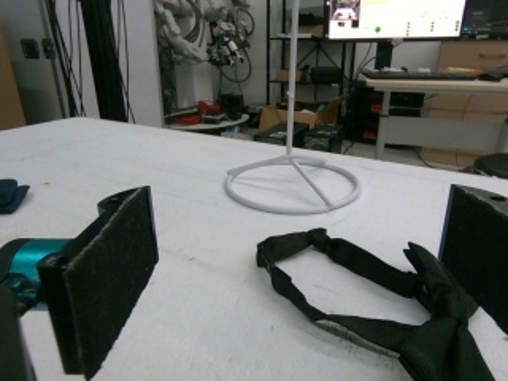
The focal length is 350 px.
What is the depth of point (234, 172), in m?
0.372
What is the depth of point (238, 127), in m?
3.286
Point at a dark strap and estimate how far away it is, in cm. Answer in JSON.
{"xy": [435, 345], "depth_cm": 14.4}
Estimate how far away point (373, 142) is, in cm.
287.2
